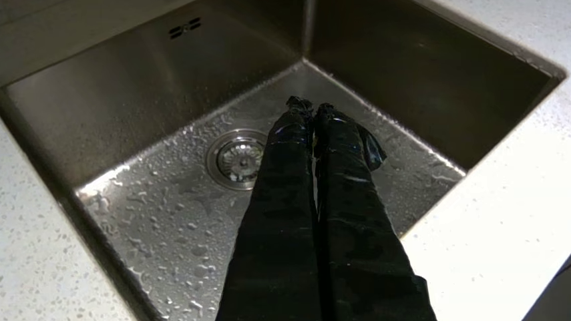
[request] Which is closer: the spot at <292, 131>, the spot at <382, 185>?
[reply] spot at <292, 131>
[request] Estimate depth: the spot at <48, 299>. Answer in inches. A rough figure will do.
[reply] 12
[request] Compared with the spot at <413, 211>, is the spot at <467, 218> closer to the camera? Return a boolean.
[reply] true
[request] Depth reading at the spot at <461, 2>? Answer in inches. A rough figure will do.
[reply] 22
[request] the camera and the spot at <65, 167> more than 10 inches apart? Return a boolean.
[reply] true
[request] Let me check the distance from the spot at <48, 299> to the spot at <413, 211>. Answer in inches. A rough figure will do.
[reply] 19
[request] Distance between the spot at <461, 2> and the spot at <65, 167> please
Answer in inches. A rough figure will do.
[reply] 22
